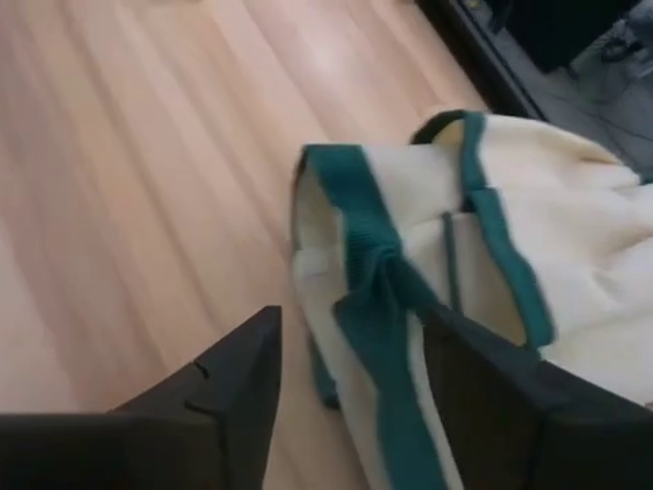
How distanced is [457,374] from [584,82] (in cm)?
263.0

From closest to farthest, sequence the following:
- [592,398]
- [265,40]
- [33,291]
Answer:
[592,398], [33,291], [265,40]

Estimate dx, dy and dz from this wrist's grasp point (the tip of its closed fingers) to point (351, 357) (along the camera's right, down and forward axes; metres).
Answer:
(0.000, 0.018, 0.038)

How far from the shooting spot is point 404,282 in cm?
13.4

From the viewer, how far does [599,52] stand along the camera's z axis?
7.928 ft

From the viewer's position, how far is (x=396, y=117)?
25.1 cm

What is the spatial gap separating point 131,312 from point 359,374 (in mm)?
82

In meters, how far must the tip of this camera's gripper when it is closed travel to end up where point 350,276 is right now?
0.03

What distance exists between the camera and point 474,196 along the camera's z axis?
146 mm

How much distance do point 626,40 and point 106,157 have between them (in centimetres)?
289.8

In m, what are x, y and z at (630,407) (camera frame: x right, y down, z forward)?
(0.043, 0.023, 0.063)

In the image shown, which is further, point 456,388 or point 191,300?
point 191,300

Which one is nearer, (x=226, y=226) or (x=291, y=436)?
(x=291, y=436)

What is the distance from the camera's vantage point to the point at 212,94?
0.668ft

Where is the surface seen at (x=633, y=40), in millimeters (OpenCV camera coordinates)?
(1587, -1059, 2307)

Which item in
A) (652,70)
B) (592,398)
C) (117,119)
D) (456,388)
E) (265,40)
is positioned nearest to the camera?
(592,398)

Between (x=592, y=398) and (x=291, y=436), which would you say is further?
(x=291, y=436)

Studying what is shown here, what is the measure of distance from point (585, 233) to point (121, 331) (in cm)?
16.2

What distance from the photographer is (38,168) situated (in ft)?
0.52

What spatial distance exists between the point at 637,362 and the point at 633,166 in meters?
2.41

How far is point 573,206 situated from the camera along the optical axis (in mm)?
156

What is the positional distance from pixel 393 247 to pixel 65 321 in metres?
0.11

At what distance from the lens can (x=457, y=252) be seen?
0.15 m

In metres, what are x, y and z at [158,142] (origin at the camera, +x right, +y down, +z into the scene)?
(-0.070, -0.043, 0.182)

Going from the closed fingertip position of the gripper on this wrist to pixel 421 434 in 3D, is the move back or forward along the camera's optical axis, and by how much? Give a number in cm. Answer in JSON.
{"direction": "forward", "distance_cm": 2.6}

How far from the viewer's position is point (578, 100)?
2.14 meters

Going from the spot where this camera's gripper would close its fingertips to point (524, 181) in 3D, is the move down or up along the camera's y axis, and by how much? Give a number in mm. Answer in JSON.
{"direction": "up", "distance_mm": 41}
